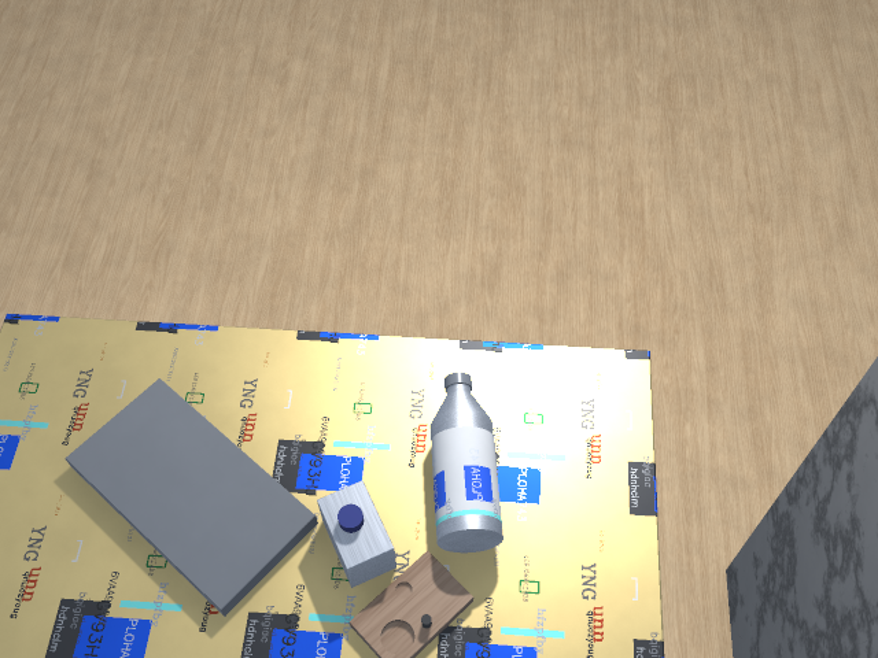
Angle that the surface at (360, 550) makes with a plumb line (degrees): 90
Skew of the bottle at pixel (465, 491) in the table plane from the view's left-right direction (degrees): 87
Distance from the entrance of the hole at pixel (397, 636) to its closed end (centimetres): 0.6
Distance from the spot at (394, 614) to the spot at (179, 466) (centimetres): 27.9
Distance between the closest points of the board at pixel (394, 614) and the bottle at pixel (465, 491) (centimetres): 1.1
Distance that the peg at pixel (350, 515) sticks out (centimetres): 1.3
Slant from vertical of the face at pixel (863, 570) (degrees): 0
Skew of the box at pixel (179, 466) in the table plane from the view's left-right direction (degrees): 41
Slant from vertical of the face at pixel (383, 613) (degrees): 90
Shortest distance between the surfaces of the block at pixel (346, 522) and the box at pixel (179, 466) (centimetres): 0.5
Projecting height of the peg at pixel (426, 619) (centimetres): 1.5
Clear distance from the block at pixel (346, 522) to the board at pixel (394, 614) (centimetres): 1.2
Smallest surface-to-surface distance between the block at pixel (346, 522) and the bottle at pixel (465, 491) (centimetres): 4.4
